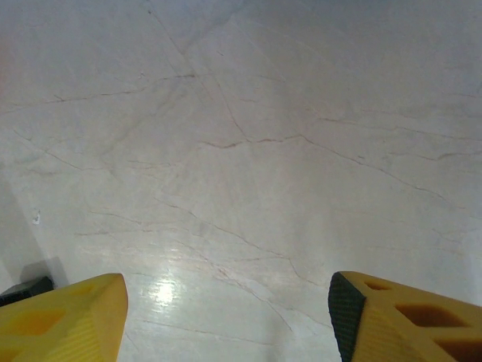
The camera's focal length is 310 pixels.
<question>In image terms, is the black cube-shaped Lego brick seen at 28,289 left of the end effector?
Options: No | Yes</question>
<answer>Yes</answer>
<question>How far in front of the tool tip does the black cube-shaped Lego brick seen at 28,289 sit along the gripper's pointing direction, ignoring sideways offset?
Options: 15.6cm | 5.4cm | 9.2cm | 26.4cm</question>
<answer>9.2cm</answer>
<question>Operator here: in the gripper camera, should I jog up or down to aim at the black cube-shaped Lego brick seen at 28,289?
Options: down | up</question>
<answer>down</answer>
